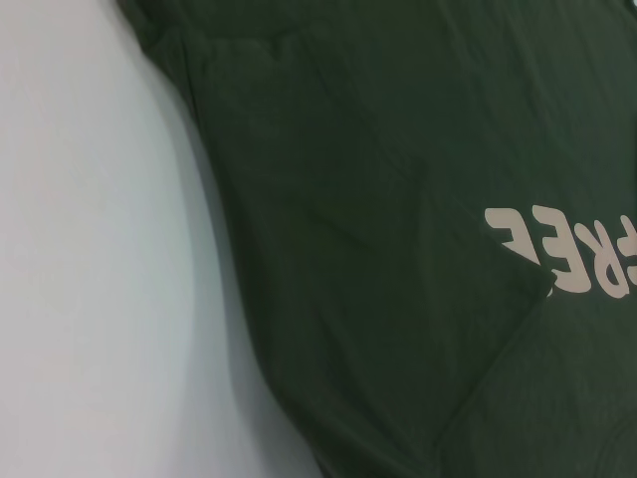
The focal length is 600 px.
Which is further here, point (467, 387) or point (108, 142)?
point (467, 387)

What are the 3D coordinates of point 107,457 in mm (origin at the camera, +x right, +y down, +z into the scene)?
(-61, 64, 183)

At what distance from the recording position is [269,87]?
0.899 feet

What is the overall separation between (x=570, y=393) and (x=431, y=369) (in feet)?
0.29

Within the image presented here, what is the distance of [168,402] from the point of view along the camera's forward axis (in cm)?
19.9

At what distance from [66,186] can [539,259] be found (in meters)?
0.24

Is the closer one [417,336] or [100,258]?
[100,258]

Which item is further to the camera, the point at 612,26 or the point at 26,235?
the point at 612,26

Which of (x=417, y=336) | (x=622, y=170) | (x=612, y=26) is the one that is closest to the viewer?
(x=417, y=336)

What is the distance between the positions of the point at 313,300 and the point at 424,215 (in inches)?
3.45

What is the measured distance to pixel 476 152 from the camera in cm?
33.9

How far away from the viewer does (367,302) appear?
25.4cm

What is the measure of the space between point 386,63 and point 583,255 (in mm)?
159

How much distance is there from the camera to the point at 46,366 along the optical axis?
0.18m

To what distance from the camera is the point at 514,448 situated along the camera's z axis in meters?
0.27

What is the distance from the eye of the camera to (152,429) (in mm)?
193

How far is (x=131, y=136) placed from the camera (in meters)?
0.23

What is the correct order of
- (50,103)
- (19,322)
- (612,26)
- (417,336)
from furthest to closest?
1. (612,26)
2. (417,336)
3. (50,103)
4. (19,322)

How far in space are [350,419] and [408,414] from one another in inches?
1.13

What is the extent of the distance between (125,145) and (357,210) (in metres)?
0.10

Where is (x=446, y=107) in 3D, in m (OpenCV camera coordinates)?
(0.075, -0.076, 0.340)

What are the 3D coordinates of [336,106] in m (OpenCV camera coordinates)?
(0.012, -0.066, 0.293)

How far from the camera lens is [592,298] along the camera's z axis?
343mm
